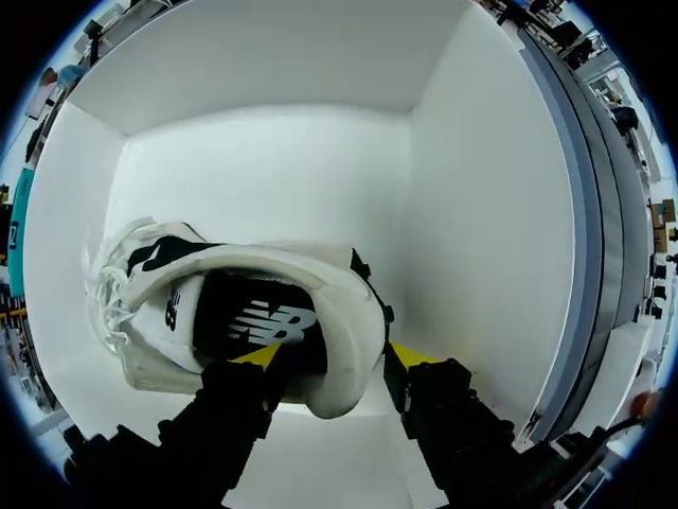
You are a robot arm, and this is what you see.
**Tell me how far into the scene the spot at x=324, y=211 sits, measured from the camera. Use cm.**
17.2

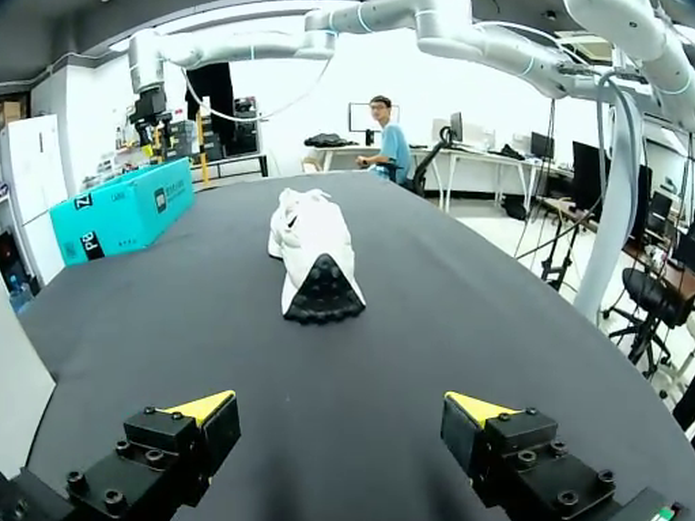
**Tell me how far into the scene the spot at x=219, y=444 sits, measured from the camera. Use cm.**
8.2

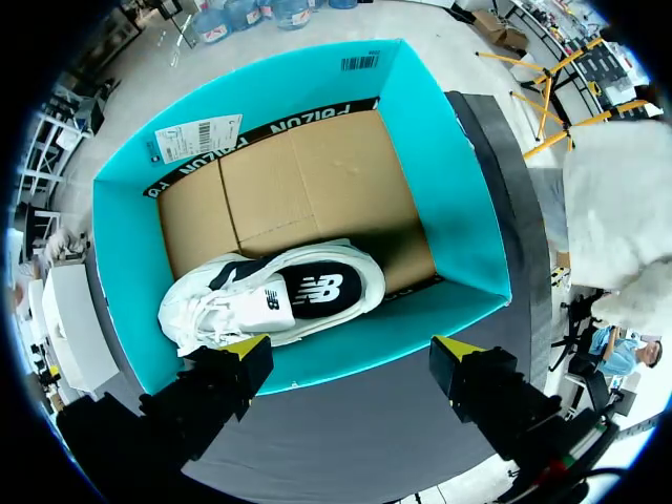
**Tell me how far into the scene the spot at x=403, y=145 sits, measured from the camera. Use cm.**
25.9

